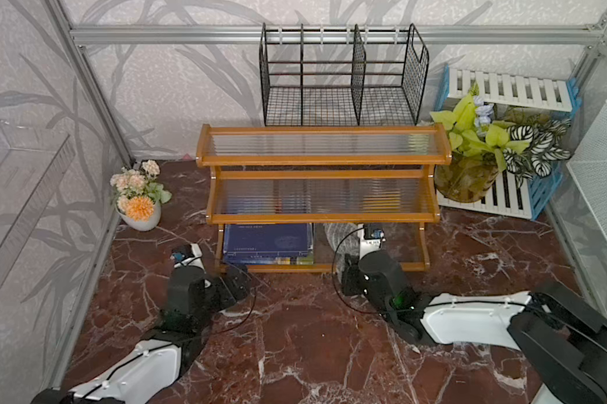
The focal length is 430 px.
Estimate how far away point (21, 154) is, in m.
0.830
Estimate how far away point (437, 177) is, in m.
1.134
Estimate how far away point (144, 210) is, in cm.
98.6
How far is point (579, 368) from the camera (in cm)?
46.2
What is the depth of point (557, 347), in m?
0.473
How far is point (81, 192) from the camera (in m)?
1.058
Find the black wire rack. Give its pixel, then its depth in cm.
(311, 75), 106.3 cm
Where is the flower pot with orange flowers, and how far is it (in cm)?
(139, 199), 99.3 cm
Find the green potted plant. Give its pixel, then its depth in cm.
(479, 148), 92.8 cm
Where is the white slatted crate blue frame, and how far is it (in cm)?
(509, 96), 98.7 cm
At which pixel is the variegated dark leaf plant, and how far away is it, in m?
(542, 133), 0.913 m
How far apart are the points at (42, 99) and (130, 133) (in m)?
0.304
